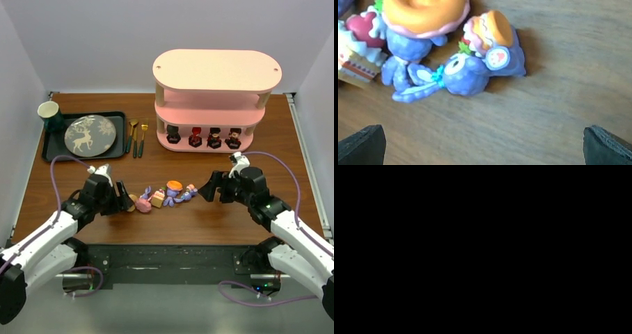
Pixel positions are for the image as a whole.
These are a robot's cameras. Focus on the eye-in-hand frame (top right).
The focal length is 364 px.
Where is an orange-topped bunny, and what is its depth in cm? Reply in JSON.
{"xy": [425, 4], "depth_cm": 24.9}
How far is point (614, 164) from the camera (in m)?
0.111
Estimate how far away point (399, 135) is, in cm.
30.1
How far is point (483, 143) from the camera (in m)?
0.259
